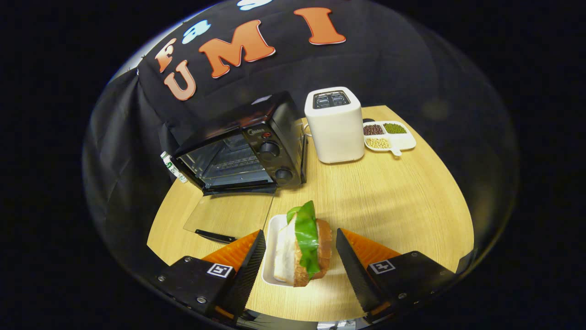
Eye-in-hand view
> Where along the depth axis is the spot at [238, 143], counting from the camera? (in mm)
The camera is 480 mm from the spot at [238, 143].
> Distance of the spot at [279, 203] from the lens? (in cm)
Close to 33 cm.
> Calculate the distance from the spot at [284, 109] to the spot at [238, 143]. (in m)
~0.25 m
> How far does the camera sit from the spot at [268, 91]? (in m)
That's 0.58 m.
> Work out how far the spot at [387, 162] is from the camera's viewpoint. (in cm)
About 32 cm.
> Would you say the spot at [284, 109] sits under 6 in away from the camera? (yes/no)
No
